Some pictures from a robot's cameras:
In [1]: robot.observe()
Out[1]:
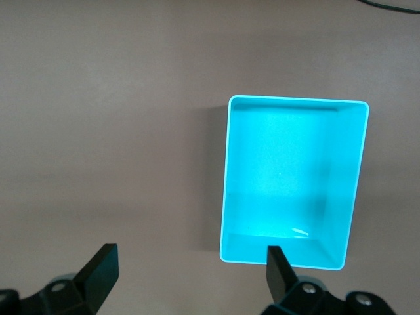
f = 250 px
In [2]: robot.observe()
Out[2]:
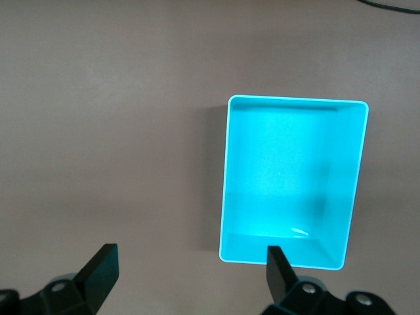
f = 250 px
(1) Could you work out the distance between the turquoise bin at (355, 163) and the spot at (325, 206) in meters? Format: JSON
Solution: {"answer_m": 0.136}
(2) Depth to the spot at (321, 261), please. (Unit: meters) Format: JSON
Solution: {"answer_m": 0.503}
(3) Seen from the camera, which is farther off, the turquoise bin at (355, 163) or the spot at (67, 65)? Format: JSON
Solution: {"answer": "spot at (67, 65)"}
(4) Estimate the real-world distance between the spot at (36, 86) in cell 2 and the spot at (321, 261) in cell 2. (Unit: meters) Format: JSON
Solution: {"answer_m": 0.710}
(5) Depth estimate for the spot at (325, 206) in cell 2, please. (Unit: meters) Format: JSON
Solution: {"answer_m": 0.558}
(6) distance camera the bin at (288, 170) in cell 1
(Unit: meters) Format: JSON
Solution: {"answer_m": 0.553}
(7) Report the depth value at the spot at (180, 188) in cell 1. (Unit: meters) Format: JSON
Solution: {"answer_m": 0.578}
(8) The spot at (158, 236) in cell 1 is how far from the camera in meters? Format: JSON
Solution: {"answer_m": 0.603}
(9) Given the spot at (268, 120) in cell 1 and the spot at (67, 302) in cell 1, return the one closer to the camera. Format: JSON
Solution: {"answer": "spot at (67, 302) in cell 1"}
